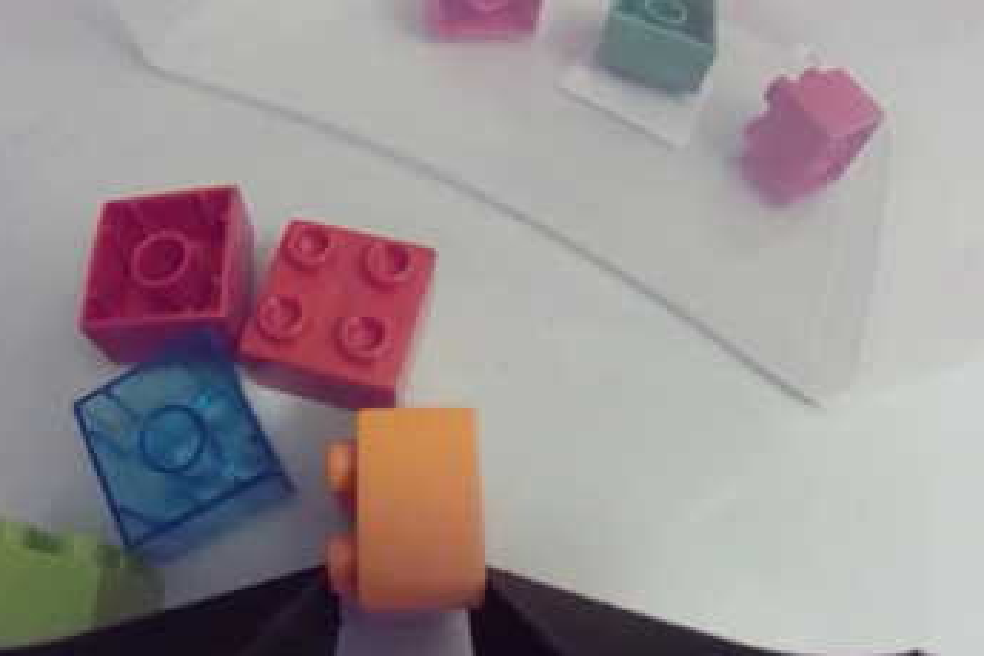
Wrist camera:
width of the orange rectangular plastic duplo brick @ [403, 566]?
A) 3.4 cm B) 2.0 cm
B)
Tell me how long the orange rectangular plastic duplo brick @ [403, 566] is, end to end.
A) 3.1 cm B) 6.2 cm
A)
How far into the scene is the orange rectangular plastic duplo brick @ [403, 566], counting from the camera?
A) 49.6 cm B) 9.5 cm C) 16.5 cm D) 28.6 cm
B)
